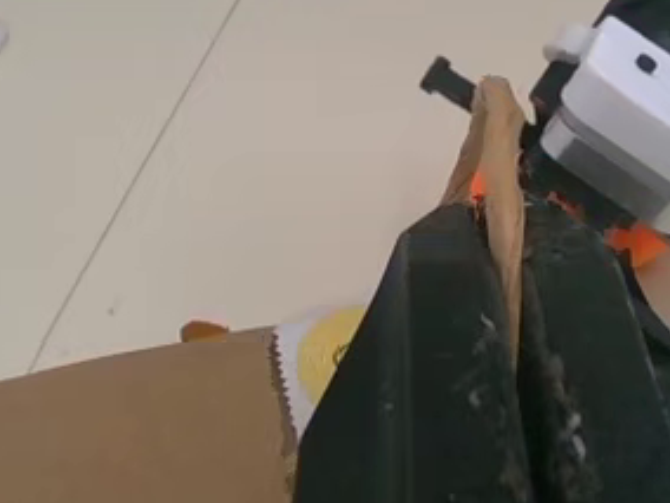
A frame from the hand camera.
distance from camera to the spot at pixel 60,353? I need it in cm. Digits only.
36.7
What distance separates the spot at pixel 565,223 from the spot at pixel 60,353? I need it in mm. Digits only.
316
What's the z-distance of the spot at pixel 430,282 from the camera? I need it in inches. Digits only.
2.8
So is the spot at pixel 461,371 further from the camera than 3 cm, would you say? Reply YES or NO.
YES
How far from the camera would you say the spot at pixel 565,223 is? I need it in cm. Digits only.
7.9
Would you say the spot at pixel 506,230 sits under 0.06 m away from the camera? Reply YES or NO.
NO
